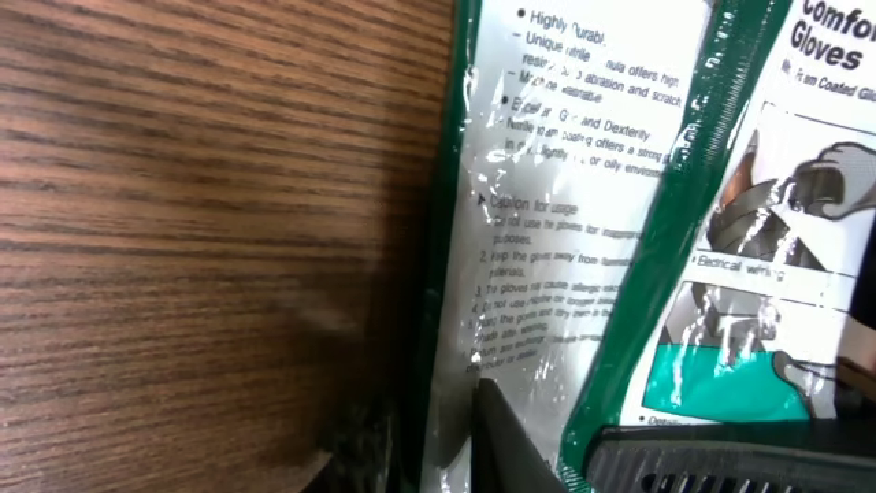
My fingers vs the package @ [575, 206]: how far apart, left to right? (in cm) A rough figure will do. For the package @ [575, 206]: 3 centimeters right.
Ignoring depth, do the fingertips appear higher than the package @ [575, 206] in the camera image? No.
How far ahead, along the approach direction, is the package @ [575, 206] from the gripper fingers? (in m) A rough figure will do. Around 0.02 meters to go.
